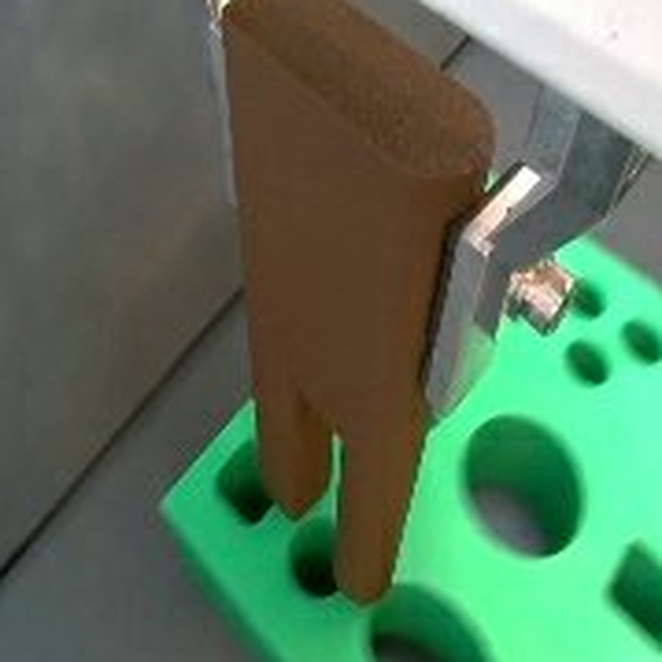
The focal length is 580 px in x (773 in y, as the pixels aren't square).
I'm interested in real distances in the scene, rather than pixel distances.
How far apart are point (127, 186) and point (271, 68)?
222 mm

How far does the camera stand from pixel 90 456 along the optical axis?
301 mm

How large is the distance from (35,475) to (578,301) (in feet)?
0.962

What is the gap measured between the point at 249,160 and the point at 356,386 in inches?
1.96

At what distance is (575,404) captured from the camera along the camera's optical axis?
0.881ft

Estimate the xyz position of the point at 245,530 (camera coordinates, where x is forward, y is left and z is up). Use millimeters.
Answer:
(238, 36, -63)

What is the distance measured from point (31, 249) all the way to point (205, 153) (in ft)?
0.358

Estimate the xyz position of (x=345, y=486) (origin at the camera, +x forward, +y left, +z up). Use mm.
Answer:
(181, -5, -37)

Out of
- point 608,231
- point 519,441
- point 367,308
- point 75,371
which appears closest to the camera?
point 367,308

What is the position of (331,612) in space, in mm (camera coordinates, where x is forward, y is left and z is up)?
(221, 0, -82)

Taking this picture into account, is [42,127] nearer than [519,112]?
Yes

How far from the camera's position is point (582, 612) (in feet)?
0.727

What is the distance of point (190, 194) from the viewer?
342 millimetres

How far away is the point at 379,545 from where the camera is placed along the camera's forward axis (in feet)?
0.630

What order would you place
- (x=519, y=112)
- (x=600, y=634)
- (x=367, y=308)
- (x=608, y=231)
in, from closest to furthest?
(x=367, y=308), (x=600, y=634), (x=608, y=231), (x=519, y=112)

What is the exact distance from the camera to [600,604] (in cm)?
22.3

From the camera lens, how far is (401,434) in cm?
15.4

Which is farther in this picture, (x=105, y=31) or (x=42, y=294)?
(x=105, y=31)

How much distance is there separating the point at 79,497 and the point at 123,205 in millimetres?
121

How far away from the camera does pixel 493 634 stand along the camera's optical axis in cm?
21.7

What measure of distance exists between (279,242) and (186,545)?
139mm

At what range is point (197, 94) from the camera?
348 millimetres
